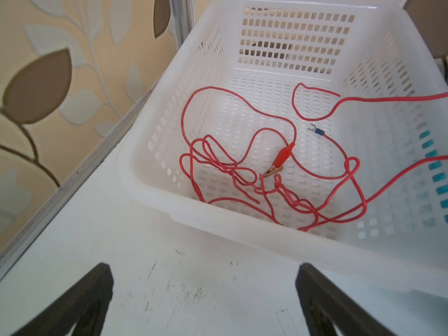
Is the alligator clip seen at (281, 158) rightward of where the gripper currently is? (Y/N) Y
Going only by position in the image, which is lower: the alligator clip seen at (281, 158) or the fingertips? the fingertips
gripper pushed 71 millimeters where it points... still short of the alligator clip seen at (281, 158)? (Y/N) Y
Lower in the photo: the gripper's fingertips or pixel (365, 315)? pixel (365, 315)
